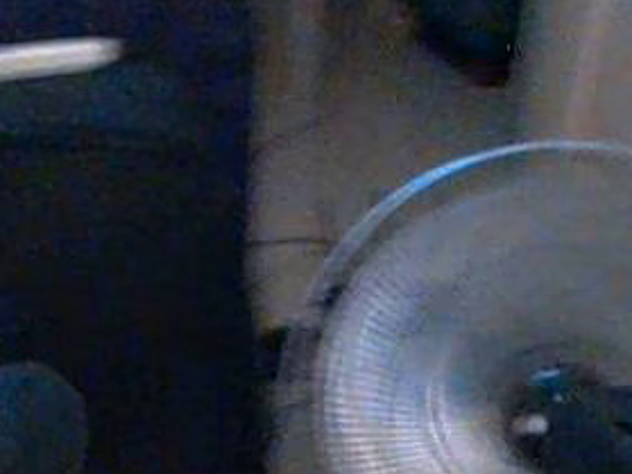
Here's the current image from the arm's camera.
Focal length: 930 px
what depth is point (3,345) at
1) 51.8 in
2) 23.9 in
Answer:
2
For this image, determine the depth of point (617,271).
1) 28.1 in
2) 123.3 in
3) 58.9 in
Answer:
1
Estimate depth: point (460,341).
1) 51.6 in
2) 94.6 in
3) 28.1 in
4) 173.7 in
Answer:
3
